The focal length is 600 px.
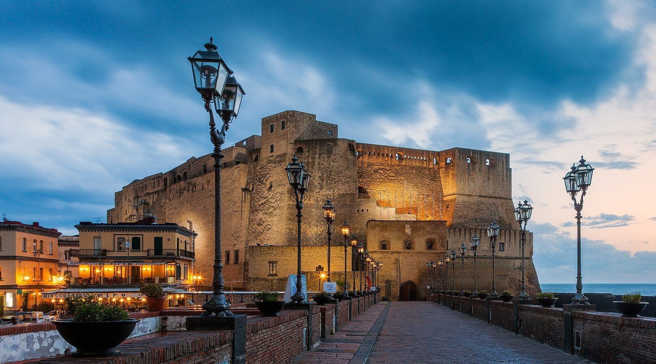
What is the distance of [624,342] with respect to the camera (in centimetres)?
988

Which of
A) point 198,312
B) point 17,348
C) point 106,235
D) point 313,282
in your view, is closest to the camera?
point 17,348

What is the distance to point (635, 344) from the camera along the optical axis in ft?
30.9

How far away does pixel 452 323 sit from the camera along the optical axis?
70.9 feet

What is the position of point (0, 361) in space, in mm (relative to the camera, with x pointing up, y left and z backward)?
(-2928, 5338, -9828)

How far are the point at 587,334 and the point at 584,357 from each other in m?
0.45

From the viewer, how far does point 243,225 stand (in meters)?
65.9

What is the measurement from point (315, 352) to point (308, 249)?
46.0 meters

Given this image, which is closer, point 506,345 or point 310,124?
point 506,345

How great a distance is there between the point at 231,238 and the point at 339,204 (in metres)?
13.0

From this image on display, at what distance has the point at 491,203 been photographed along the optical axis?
6994cm

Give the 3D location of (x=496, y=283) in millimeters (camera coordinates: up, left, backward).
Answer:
(-10309, -17134, -61312)

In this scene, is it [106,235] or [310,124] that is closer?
[106,235]

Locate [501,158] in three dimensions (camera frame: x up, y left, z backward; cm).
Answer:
(277, -2035, -7094)

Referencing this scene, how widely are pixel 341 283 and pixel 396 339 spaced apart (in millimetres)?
38314

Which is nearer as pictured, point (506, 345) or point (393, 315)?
point (506, 345)

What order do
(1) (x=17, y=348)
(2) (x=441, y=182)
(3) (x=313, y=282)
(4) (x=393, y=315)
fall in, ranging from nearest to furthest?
(1) (x=17, y=348) → (4) (x=393, y=315) → (3) (x=313, y=282) → (2) (x=441, y=182)

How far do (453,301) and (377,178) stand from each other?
1325 inches

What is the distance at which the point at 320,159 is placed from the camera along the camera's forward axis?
63.6 metres

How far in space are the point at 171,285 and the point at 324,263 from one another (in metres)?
19.1

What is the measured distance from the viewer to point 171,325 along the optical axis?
641 inches

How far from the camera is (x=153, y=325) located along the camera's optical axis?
15.3 m

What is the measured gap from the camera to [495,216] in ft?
229
